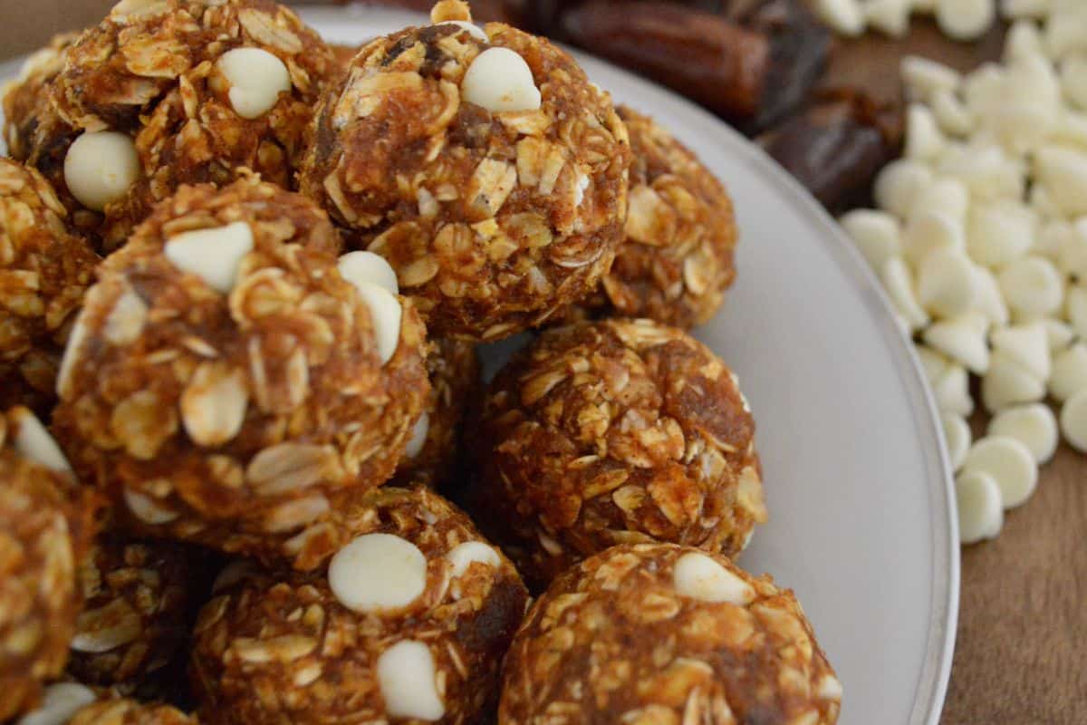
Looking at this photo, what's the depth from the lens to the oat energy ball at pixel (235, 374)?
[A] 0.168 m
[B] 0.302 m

A

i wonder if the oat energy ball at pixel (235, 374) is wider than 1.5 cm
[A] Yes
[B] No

A

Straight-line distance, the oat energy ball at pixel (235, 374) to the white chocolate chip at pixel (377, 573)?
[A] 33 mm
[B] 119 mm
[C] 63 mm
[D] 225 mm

A

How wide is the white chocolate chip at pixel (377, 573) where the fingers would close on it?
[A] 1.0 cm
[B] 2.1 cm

A

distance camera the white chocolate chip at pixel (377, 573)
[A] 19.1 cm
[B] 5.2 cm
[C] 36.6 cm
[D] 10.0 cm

A

